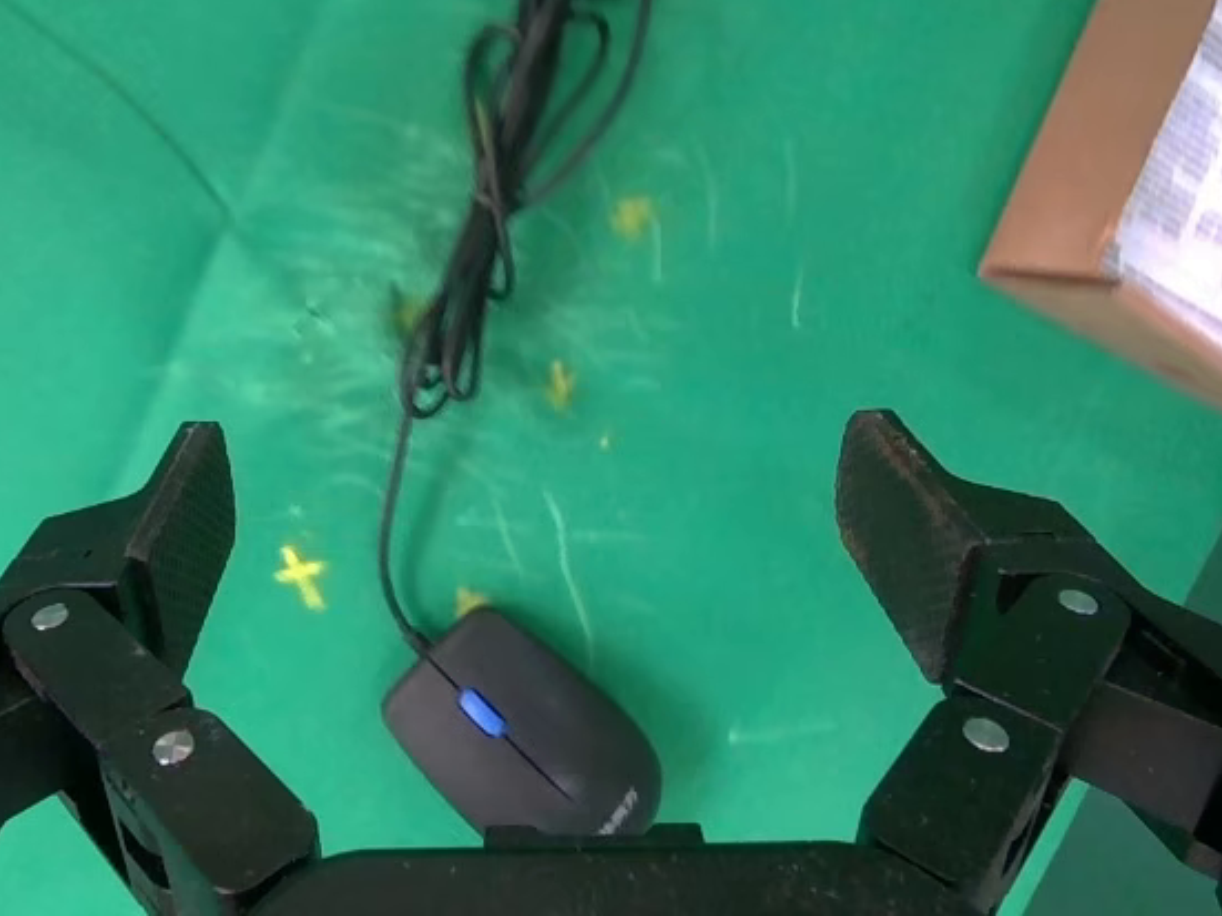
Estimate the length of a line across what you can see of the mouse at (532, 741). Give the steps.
True span ≈ 5.7 cm
Edges: (465, 815), (589, 681)
Span in the image = √((589 - 465)² + (815 - 681)²) = 183 px
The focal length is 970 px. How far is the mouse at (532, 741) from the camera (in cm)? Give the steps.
Distance from the camera = focal length · true span / span in the image = 970 · 5.7 / 183 = 30.2 cm
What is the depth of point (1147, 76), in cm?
32.4
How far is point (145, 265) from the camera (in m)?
0.263
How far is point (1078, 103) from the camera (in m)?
0.342
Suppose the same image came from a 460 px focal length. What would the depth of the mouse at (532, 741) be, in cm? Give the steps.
Distance from the camera = focal length · true span / span in the image = 460 · 5.7 / 183 = 14.3 cm
